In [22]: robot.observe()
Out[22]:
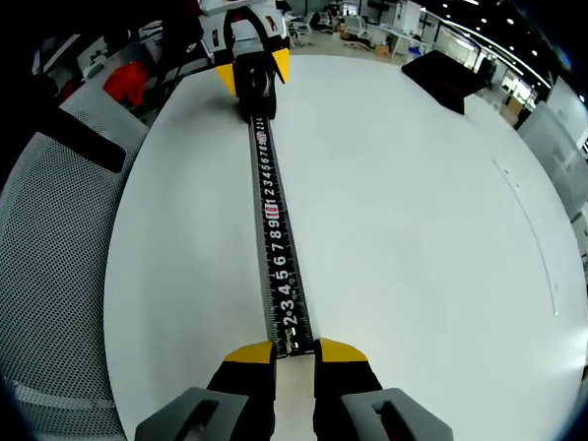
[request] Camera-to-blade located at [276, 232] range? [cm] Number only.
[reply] 14.5
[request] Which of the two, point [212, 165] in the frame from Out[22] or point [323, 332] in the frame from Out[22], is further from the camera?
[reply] point [212, 165] in the frame from Out[22]
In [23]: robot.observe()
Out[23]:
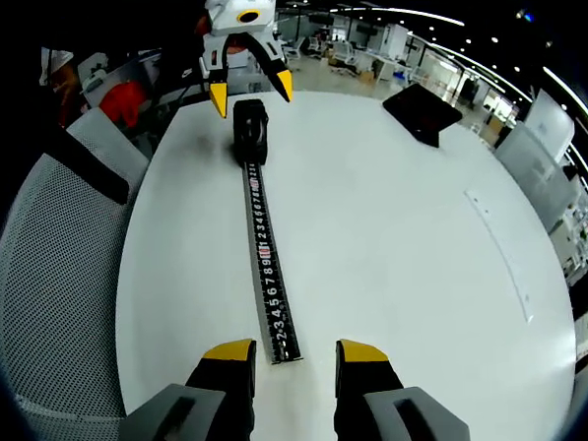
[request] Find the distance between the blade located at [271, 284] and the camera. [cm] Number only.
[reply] 17.3
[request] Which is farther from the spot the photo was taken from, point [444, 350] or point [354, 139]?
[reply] point [354, 139]
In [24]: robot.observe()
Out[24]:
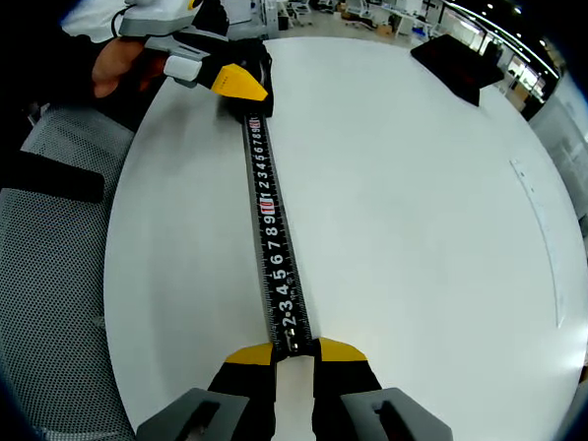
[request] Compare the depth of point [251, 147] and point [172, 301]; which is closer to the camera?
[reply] point [172, 301]
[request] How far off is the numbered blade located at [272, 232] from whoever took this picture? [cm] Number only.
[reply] 13.2
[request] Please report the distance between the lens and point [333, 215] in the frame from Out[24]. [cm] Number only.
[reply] 15.1
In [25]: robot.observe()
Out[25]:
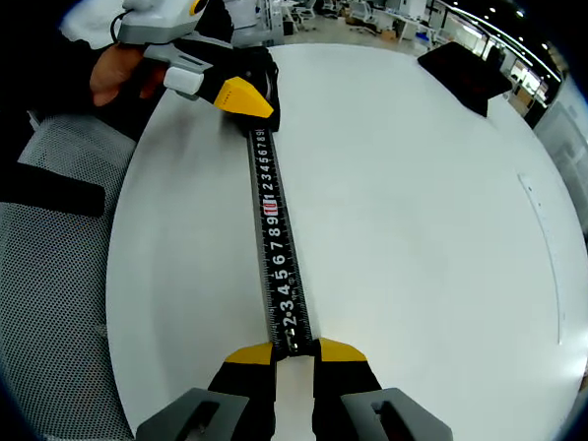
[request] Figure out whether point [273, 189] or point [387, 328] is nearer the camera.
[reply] point [387, 328]
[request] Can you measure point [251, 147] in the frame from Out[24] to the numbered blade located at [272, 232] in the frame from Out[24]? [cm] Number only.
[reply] 8.2
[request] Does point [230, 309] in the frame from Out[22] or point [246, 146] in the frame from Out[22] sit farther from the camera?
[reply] point [246, 146] in the frame from Out[22]
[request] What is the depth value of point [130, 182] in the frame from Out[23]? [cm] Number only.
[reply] 26.0
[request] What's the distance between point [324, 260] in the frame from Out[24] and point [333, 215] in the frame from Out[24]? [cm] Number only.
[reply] 3.5
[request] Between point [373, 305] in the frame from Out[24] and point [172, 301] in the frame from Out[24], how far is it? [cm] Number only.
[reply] 14.7
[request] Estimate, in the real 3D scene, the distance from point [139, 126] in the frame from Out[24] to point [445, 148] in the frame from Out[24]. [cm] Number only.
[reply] 40.1
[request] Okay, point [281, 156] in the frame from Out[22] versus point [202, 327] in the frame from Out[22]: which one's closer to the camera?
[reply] point [202, 327] in the frame from Out[22]
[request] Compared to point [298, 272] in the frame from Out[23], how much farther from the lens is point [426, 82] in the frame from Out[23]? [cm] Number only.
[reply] 295.2
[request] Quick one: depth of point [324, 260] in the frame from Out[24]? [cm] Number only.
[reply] 13.8
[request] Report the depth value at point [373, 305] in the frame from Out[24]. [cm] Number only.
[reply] 12.5
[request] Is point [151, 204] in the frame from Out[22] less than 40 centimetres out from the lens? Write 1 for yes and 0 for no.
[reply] 1
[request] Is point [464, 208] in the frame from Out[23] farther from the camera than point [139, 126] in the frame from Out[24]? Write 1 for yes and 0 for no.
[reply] 1
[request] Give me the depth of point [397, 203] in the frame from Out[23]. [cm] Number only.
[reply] 25.3
